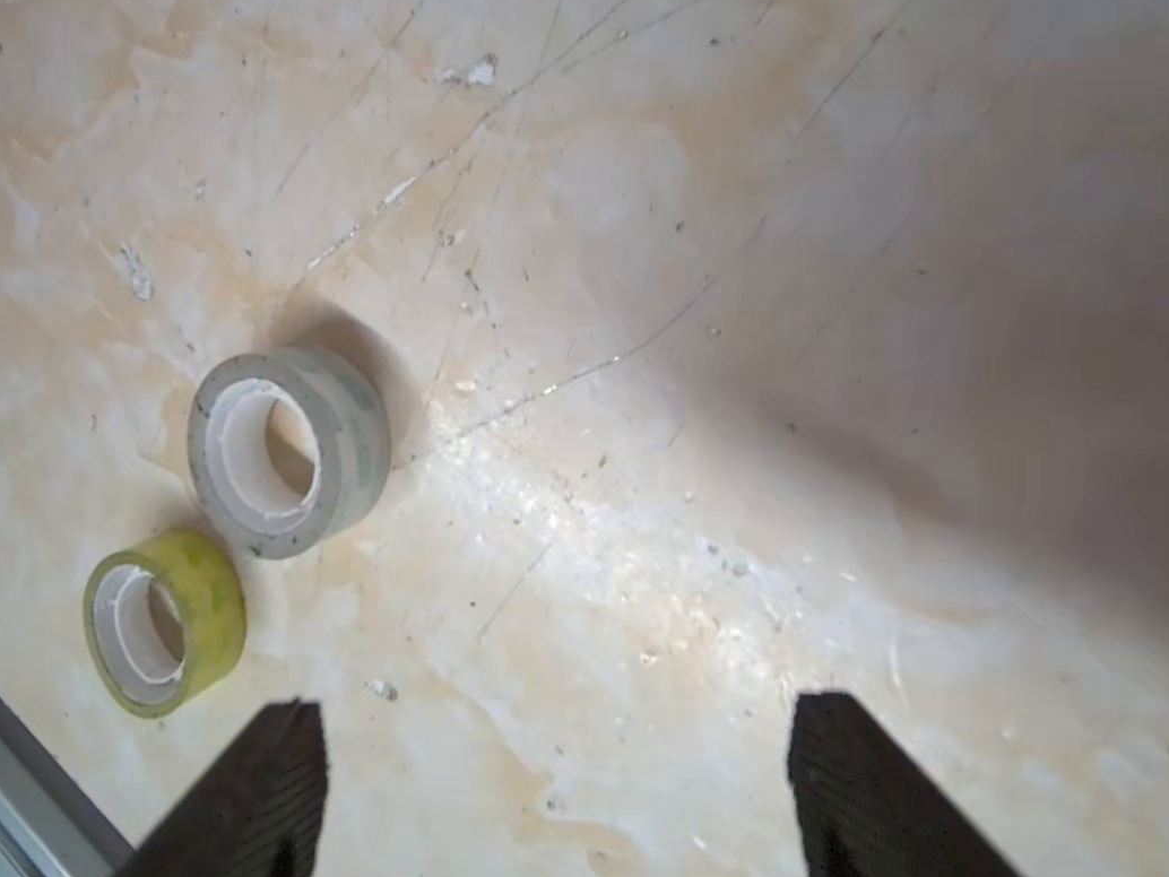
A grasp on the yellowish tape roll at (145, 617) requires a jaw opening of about 4.7 cm.
